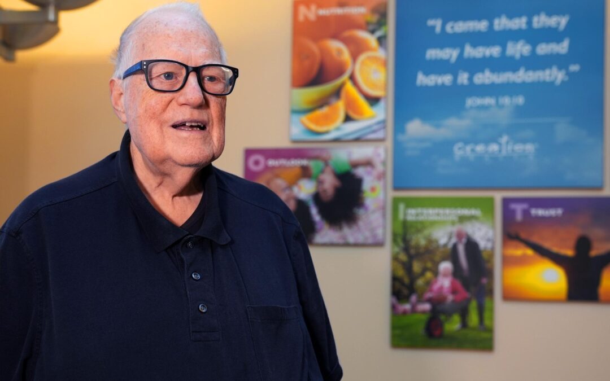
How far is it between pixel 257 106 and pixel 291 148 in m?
0.18

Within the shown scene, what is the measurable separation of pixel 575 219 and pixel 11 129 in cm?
182

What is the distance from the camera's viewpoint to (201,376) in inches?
36.8

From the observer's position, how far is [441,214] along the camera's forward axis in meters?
2.16

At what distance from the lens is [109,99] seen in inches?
99.0

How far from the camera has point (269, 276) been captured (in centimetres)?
106

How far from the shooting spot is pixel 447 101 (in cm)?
217

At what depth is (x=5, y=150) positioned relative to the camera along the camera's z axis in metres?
2.56

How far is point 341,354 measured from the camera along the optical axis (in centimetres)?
220

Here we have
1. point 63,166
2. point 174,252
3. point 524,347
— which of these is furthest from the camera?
point 63,166

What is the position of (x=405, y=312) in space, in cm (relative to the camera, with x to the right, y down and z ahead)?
(28, 35, 215)

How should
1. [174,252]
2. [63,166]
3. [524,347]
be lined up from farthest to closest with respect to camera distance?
1. [63,166]
2. [524,347]
3. [174,252]

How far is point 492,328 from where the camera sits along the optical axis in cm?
208

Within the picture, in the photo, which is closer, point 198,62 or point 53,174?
point 198,62

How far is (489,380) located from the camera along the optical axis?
2078 mm

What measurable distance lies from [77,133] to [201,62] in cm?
164

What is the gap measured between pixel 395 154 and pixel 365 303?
1.44 feet

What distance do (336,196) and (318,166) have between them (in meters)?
0.10

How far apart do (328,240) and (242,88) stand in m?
0.55

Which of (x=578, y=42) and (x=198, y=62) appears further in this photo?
(x=578, y=42)

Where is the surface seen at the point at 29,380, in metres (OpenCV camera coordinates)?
(-0.33, 0.23, 0.91)

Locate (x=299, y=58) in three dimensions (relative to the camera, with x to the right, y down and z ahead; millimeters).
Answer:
(-18, -398, 2307)
